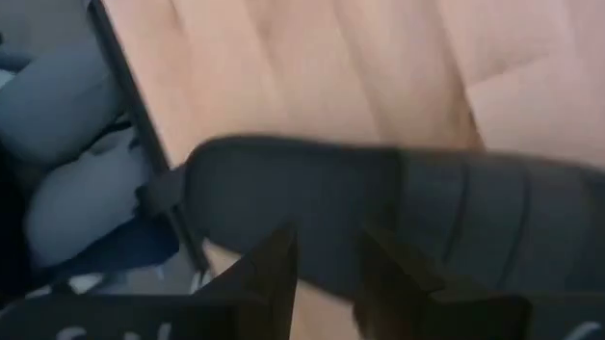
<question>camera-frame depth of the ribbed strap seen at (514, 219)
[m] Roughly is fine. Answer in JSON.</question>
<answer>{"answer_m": 0.13}</answer>
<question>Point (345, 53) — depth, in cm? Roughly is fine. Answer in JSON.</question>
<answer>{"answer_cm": 17}</answer>
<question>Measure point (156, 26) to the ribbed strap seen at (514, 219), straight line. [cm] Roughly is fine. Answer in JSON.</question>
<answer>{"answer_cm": 24}</answer>
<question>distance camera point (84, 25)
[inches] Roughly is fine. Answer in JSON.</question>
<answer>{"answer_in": 10}</answer>
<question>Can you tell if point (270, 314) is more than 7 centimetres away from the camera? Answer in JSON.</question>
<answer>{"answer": false}</answer>
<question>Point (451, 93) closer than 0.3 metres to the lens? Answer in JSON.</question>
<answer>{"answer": true}</answer>
